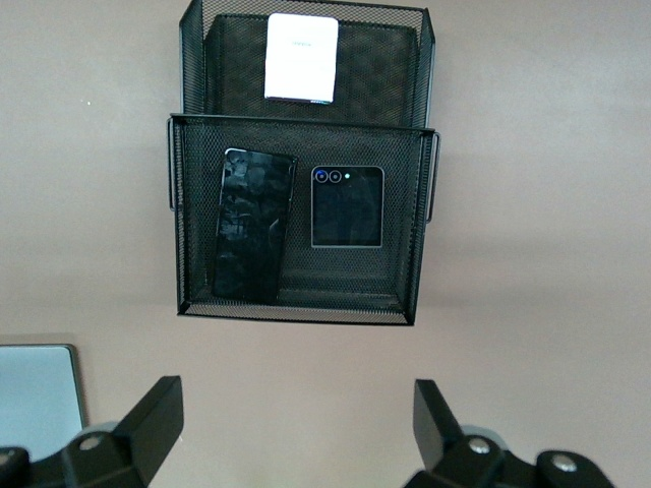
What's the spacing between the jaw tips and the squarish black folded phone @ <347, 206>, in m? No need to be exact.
0.25 metres
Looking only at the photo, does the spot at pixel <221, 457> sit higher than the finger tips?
No
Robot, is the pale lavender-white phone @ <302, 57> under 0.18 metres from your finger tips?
No
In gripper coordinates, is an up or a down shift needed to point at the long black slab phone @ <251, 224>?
Up
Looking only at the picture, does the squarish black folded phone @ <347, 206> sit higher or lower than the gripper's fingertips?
Higher
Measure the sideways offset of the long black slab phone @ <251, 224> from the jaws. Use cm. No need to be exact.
Left 6 centimetres
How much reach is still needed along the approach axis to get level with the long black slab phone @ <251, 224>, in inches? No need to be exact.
9 inches
